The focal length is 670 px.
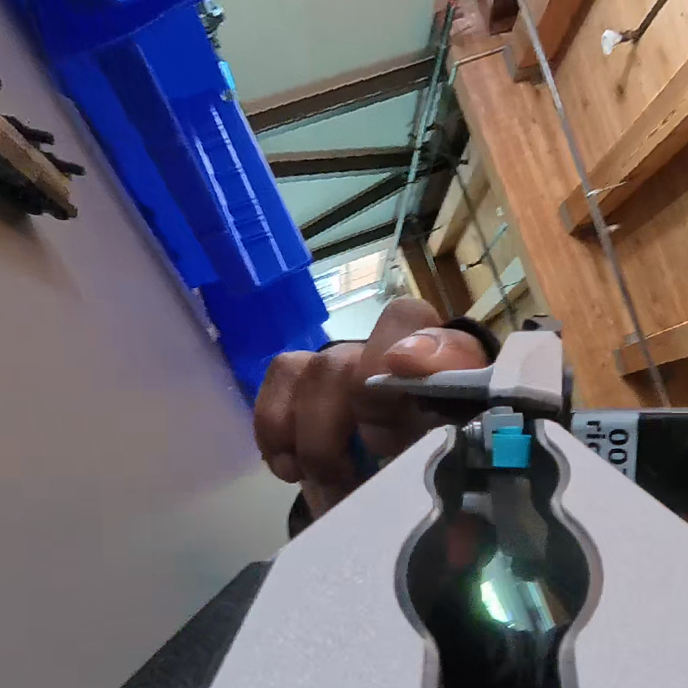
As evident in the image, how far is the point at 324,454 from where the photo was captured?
241 mm

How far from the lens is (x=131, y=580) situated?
0.625 feet

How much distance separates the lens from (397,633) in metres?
0.077

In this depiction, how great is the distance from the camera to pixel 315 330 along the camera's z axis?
67.6 cm

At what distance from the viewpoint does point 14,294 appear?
8.85 inches

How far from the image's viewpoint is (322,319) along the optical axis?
0.671 m

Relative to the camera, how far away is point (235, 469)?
1.438ft

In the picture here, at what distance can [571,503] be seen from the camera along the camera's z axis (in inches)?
3.86
